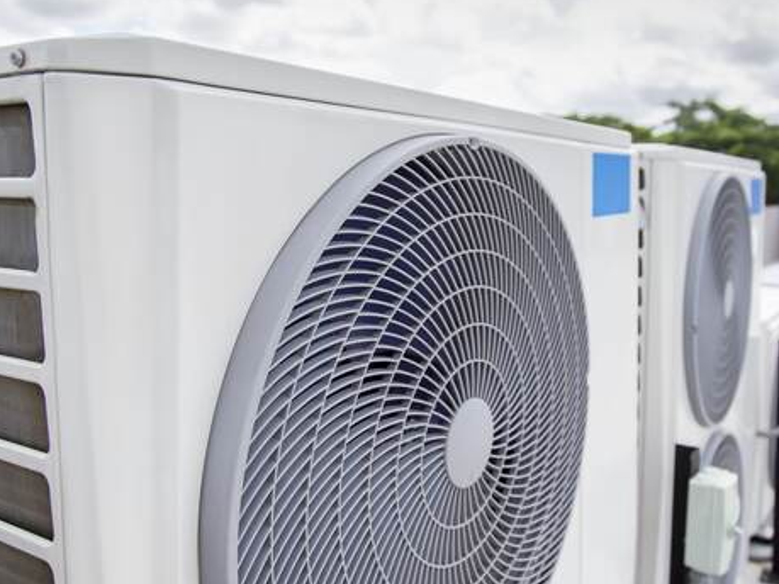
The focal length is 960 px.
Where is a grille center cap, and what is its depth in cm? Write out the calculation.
Pixel: (469, 442)
Edge pixels: (460, 488), (477, 399)
Span in pixels = √((477 - 460)² + (488 - 399)²) = 91 px
Actual span ≈ 11.0 cm
Depth = focal length × actual span / span in pixels = 960 × 11.0 / 91 = 116.0 cm
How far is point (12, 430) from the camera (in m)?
1.04
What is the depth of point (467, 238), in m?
1.16
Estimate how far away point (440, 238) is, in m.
1.13
